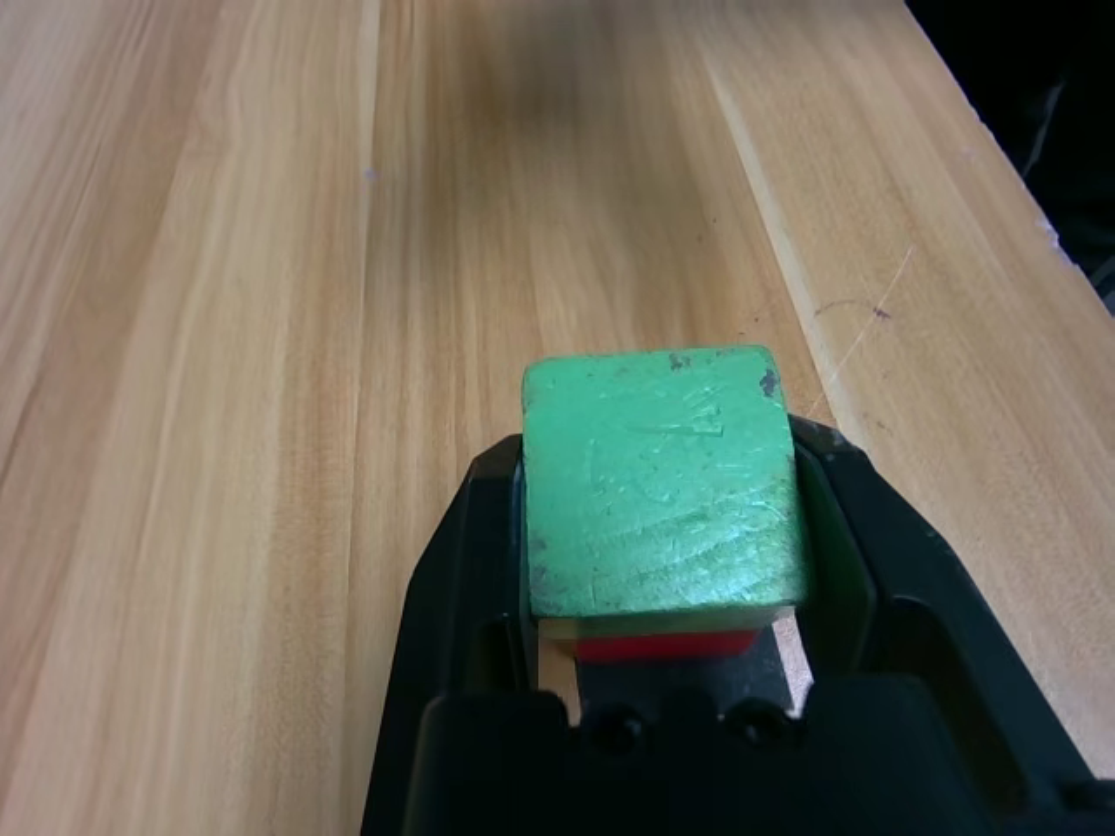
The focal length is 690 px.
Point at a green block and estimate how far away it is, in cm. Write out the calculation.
Location: (664, 514)
Endpoints: (653, 353), (672, 631)
Span in the image = sqrt((672 - 653)^2 + (631 - 353)^2) = 279 px
Physical span ≈ 4.7 cm
Distance = focal length * physical span / span in the image = 690 * 4.7 / 279 = 11.6 cm
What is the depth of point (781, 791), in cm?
5.4
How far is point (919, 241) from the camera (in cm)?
22.4
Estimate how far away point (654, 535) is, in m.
0.108
